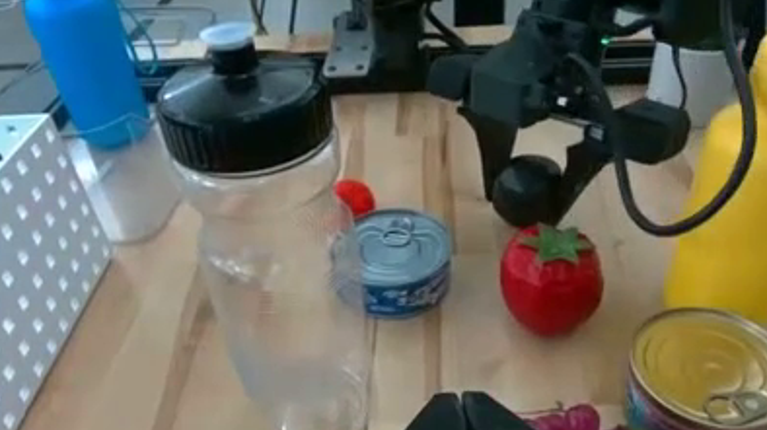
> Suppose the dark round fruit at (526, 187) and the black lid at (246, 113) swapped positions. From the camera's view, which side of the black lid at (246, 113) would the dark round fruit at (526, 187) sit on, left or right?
left
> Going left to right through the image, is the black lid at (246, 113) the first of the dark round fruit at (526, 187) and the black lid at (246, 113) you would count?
yes
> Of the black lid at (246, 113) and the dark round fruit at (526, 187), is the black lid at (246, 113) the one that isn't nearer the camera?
no
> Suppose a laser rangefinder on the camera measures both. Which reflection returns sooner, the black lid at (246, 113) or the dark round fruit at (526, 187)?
the black lid
